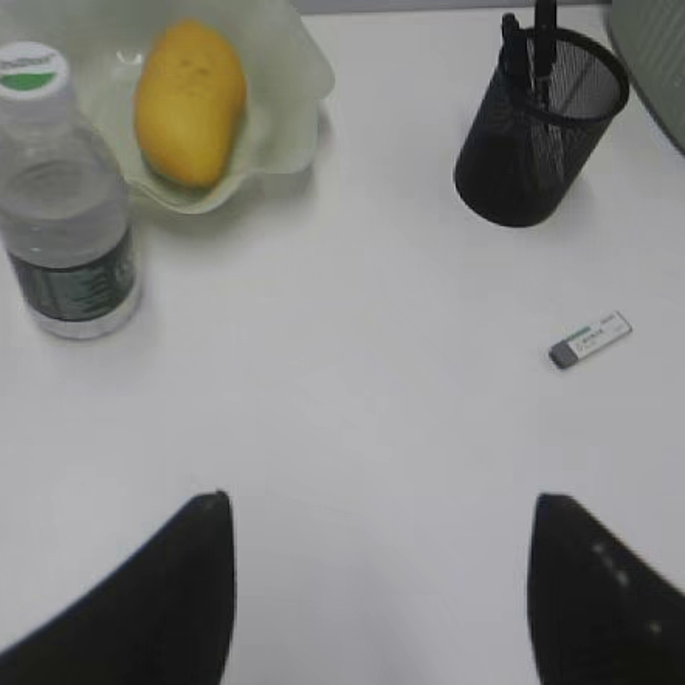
1. Looking through the wrist camera, on which side of the gripper would you not find the bottle @ <56, 186>: left or right?
right
2. If the hand sits mid-frame, which side of it, left or right, has more room to spare because of the pen holder @ <538, 127>?
left
